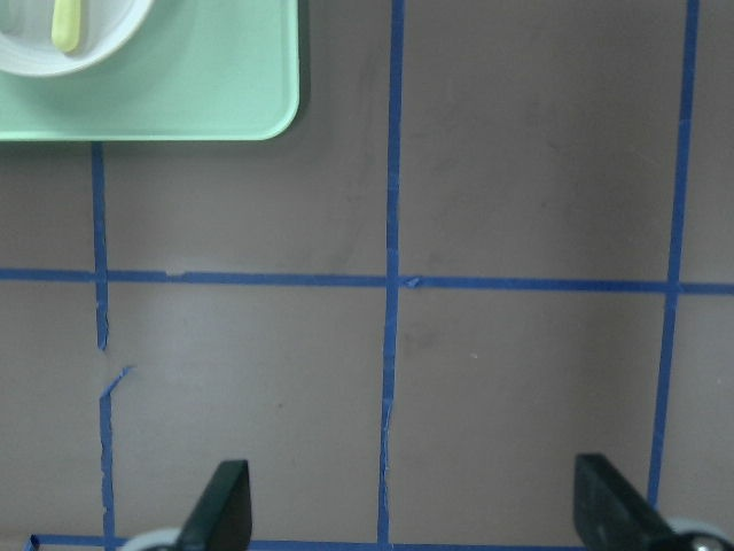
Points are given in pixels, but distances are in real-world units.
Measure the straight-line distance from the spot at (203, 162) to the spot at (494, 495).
0.381 meters
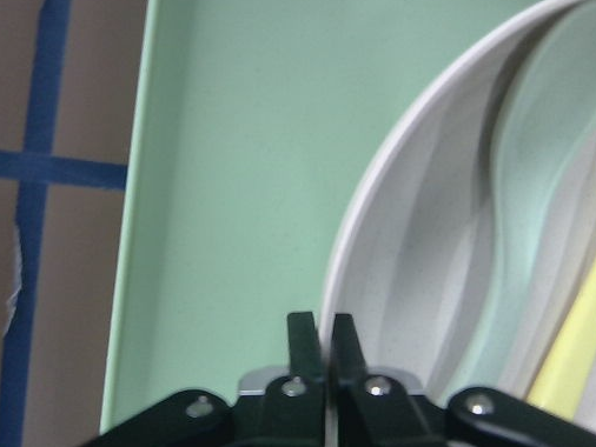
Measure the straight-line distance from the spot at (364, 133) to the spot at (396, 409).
0.163 meters
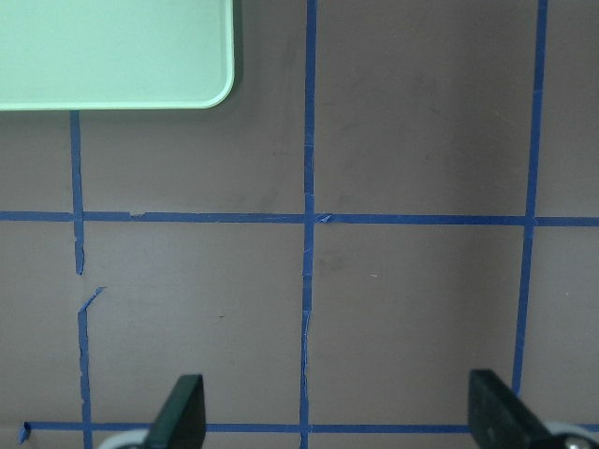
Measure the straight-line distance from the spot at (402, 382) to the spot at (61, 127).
0.458 meters
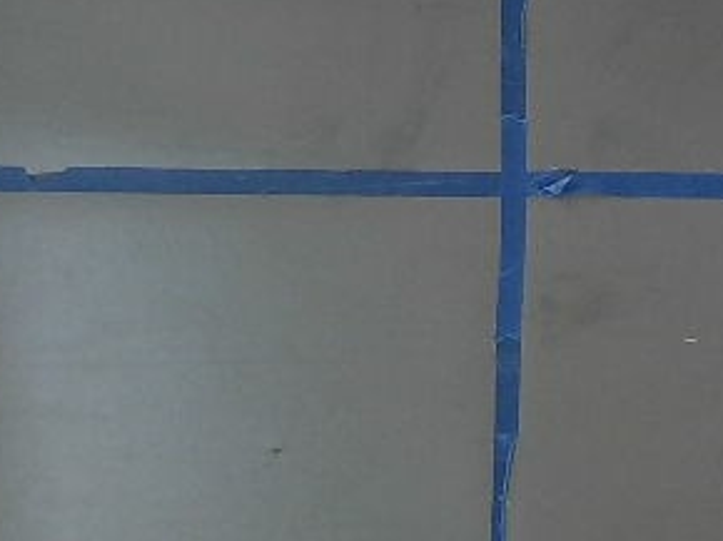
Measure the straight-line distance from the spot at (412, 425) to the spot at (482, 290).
0.062 meters
